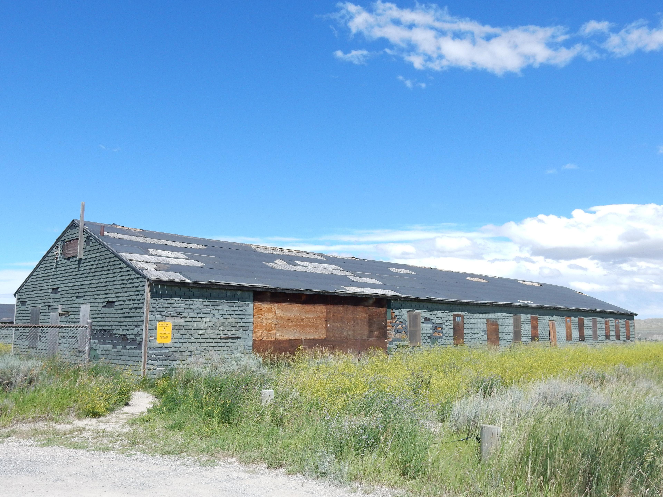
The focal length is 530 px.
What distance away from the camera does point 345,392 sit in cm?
1023

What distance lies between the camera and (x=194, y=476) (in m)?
6.64

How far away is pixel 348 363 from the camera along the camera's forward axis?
15242 millimetres

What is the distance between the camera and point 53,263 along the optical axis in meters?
22.4

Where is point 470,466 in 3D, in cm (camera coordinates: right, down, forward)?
(175, 275, 668)

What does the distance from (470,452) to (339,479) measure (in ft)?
6.21

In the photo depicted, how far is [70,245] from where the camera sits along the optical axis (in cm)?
2130

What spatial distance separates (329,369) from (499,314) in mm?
17099

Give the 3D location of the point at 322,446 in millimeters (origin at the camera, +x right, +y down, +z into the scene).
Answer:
(-132, 2769, 7422)

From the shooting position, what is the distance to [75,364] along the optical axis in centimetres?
1461

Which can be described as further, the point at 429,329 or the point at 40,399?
the point at 429,329

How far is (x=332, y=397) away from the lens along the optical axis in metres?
9.82

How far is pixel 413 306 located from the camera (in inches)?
932

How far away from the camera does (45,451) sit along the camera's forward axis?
25.6ft

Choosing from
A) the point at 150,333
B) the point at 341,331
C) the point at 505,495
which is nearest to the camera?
the point at 505,495

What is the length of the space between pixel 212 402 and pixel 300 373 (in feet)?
8.93

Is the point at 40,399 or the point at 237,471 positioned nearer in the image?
the point at 237,471

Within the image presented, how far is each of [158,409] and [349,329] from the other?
37.5ft

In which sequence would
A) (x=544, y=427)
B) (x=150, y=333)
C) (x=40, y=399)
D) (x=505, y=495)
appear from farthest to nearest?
(x=150, y=333)
(x=40, y=399)
(x=544, y=427)
(x=505, y=495)

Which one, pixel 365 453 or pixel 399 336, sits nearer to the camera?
pixel 365 453

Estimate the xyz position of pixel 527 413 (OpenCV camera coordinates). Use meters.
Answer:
(3.01, 2.53, 8.12)

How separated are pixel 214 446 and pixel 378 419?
96.5 inches

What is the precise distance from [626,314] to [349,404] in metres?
37.8
